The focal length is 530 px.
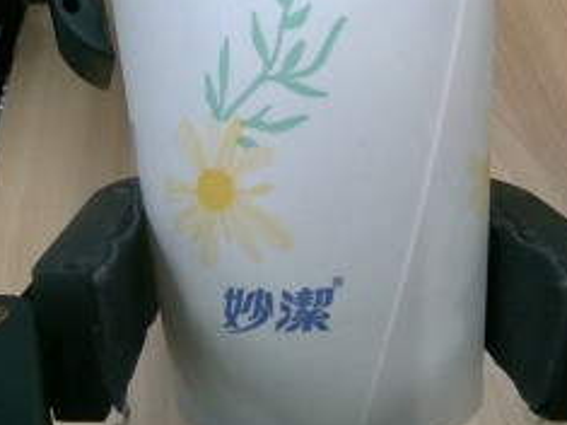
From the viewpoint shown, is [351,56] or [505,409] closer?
[351,56]

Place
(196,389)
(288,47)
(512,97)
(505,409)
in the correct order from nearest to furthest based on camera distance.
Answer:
1. (288,47)
2. (196,389)
3. (505,409)
4. (512,97)

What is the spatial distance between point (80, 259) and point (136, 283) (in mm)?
13

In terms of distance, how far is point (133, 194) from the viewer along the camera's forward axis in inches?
3.47

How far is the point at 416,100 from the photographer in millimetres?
66

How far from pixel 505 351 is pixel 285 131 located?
1.98 inches

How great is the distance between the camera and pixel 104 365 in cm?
7.0

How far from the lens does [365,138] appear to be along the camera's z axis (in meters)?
0.07

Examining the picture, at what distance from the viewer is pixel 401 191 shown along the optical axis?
0.227 ft

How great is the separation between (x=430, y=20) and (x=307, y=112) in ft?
0.06

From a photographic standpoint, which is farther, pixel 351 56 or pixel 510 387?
pixel 510 387

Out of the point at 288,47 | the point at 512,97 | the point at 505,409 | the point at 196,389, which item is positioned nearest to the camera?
the point at 288,47

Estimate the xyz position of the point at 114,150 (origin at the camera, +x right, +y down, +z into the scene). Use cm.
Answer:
(-8.5, -3.1, 26.0)

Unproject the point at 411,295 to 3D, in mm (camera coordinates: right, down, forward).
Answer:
(18, 11, 74)

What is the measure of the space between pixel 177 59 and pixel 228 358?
4.4cm

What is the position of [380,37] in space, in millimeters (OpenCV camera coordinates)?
(12, -21, 63)

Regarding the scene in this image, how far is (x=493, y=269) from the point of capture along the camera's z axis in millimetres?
85

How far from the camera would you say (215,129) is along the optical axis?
0.07m

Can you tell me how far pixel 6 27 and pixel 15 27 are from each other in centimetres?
1.0

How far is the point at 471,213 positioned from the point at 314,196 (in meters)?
0.02

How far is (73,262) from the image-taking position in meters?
0.07

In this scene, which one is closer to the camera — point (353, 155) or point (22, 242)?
point (353, 155)

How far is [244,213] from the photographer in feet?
0.23
